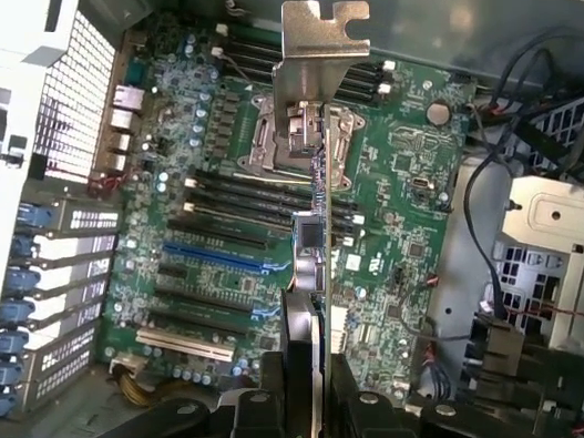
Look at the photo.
* **farther one between the spot at <41, 406> and the spot at <233, 81>:** the spot at <233, 81>
* **the spot at <215, 276>–the spot at <453, 159> distance:** 23.6 cm
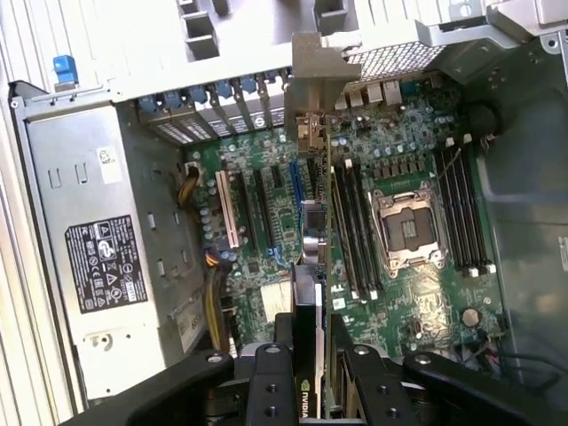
* **farther one between the spot at <377, 178> and the spot at <87, 130>:** the spot at <377, 178>
* **the spot at <19, 103>–the spot at <87, 130> distance:** 5.0 cm
